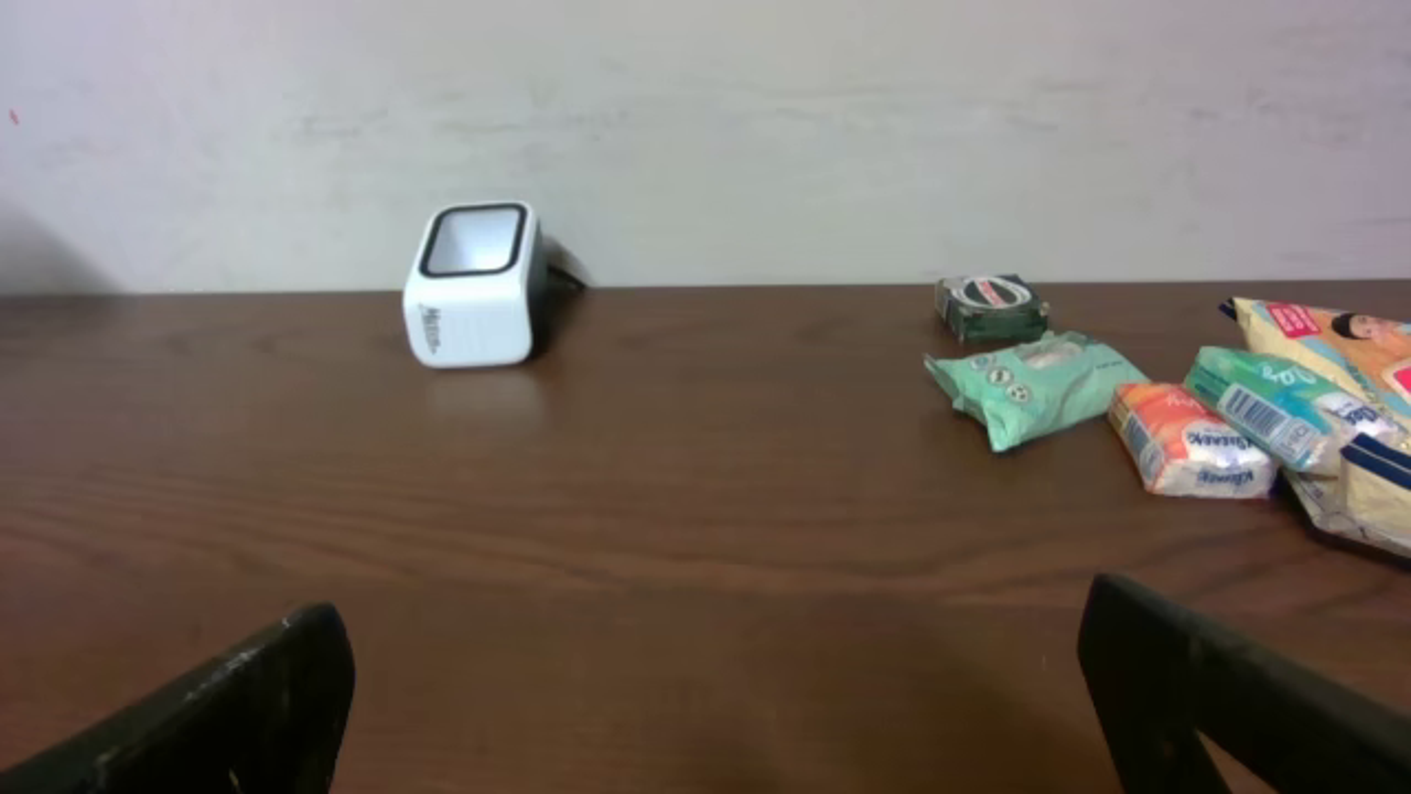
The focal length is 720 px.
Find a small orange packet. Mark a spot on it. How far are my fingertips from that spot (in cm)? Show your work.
Where the fingertips would meet: pixel (697, 656), depth: about 9.5 cm
Small orange packet: pixel (1193, 437), depth: about 34.9 cm
Ahead = object depth - fingertip depth = 34.9 - 9.5 = 25.4 cm
Right of the fingertips: about 24.4 cm
Down from the fingertips: about -1.3 cm
Total distance = sqrt(ahead^2 + right^2 + down^2) = sqrt(25.4^2 + 24.4^2 + (-1.3)^2) = 35.2 cm
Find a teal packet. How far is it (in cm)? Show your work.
Position in the image: (1030, 384)
Edge pixels: (954, 407), (1137, 367)
Size in the image = sqrt((1137 - 954)^2 + (407 - 367)^2) = 187 px
Real size: about 10.9 cm
Depth = focal length * real size / size in the image = 720 * 10.9 / 187 = 42.0 cm
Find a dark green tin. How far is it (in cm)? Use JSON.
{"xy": [986, 307], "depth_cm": 49.9}
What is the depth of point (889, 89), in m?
0.527
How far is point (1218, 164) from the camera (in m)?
0.528
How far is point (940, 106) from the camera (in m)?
0.529
